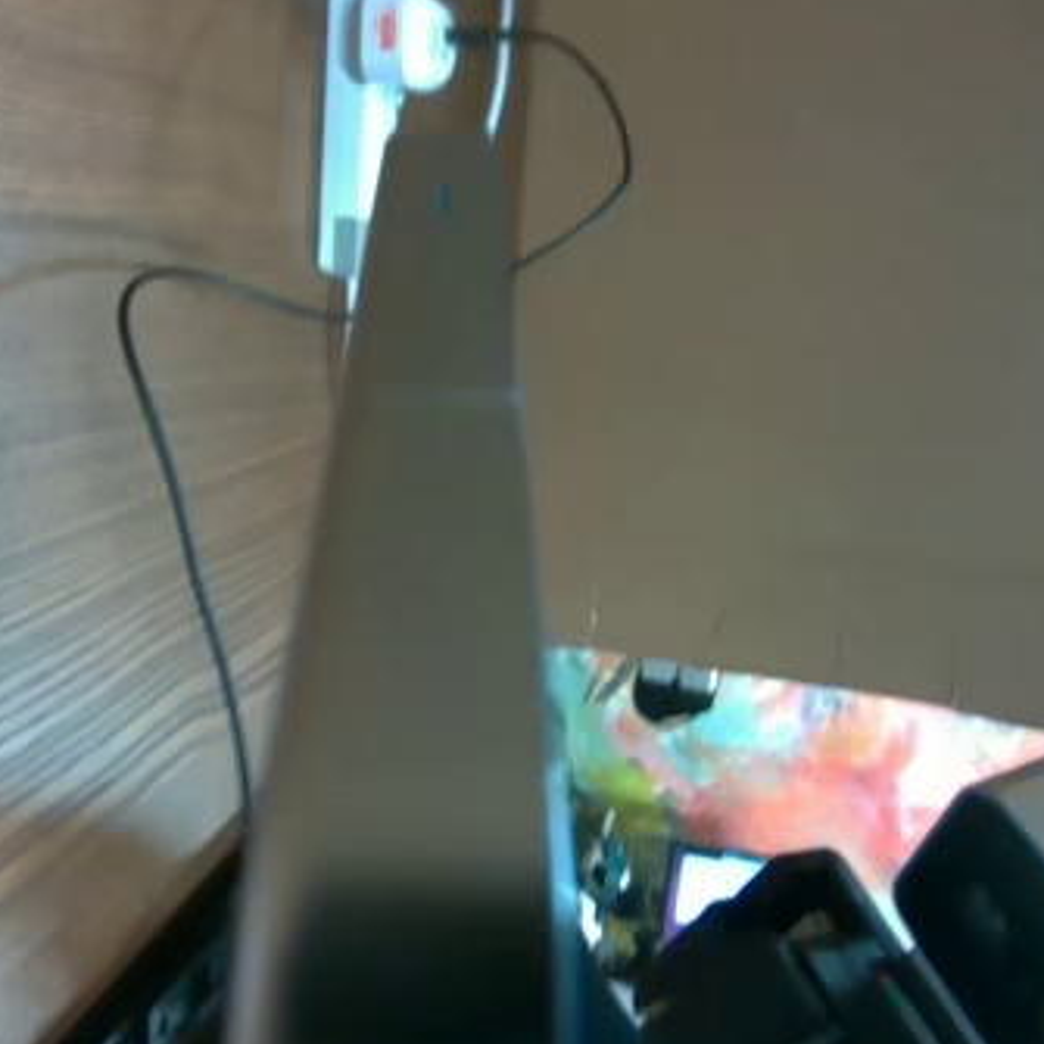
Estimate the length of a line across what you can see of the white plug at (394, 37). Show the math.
Physical size: about 4.6 cm
Edges: (356, 37), (447, 37)
Size in pixels = 447 - 356 = 91 px
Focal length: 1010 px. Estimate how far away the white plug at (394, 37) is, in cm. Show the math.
Distance = focal length * physical size / size in pixels = 1010 * 4.6 / 91 = 51.1 cm
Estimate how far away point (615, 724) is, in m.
2.580
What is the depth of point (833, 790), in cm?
244.4
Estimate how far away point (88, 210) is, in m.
0.375
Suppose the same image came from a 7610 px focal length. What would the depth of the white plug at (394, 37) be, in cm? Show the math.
Distance = focal length * physical size / size in pixels = 7610 * 4.6 / 91 = 384.7 cm
